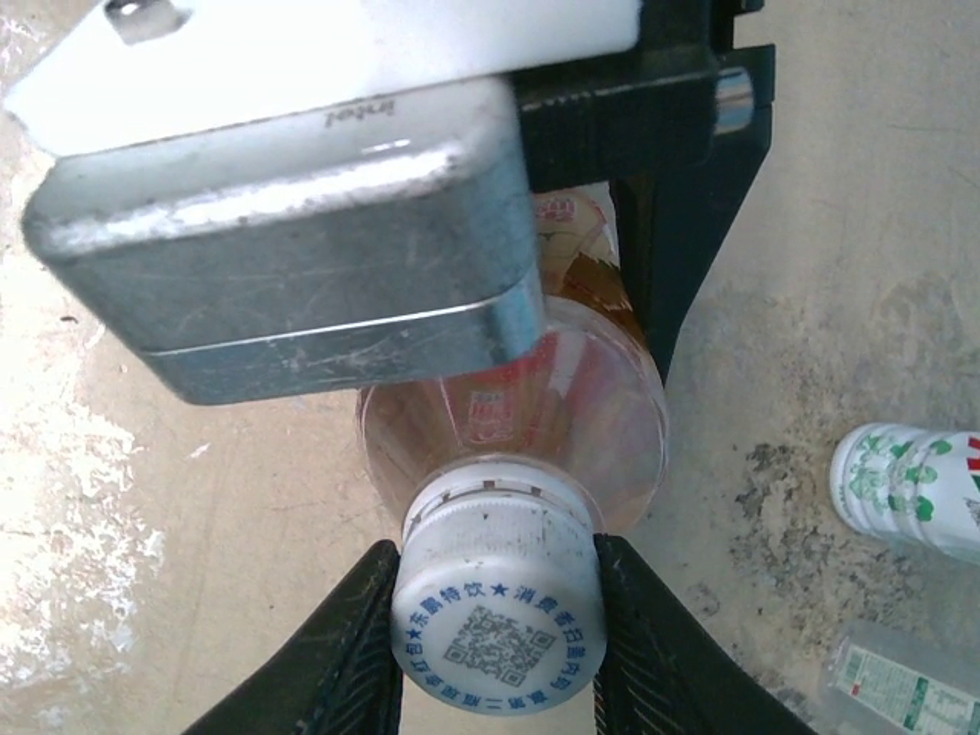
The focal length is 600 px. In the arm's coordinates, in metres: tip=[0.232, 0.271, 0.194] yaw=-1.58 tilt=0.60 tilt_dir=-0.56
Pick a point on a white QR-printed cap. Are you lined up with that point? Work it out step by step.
White QR-printed cap: at (498, 620)
Spot straight below the gripper: (499, 568)
Gap right in the picture ≈ -0.007 m
Gap up in the picture ≈ 0.000 m
Picture right, in the arm's axes = (cos(yaw), sin(yaw)) = (cos(-1.58), sin(-1.58)) = (-0.009, -1.000)
Picture up, in the arm's axes = (-sin(yaw), cos(yaw)) = (1.000, -0.009)
Move = gap right · picture right + gap up · picture up = -0.007 · (-0.009, -1.000) + 0.000 · (1.000, -0.009) = (0.000, 0.007) m
New position = tip + move = (0.232, 0.271) + (0.000, 0.007) = (0.232, 0.278) m
Distance to move = √(0.000² + 0.007²) = 0.007 m
Lined up (within 0.02 m)? 0.007 < 0.02, so yes
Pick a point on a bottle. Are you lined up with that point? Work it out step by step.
Bottle: at (515, 460)
Spot straight below the gripper: (499, 568)
Gap right in the picture ≈ 0.001 m
Gap up in the picture ≈ 0.018 m
Picture right, in the arm's axes = (cos(yaw), sin(yaw)) = (cos(-1.58), sin(-1.58)) = (-0.009, -1.000)
Picture up, in the arm's axes = (-sin(yaw), cos(yaw)) = (1.000, -0.009)
Move = gap right · picture right + gap up · picture up = 0.001 · (-0.009, -1.000) + 0.018 · (1.000, -0.009) = (0.018, -0.001) m
New position = tip + move = (0.232, 0.271) + (0.018, -0.001) = (0.250, 0.270) m
Distance to move = √(0.018² + (-0.001)²) = 0.018 m
Lined up (within 0.02 m)? 0.018 < 0.02, so yes
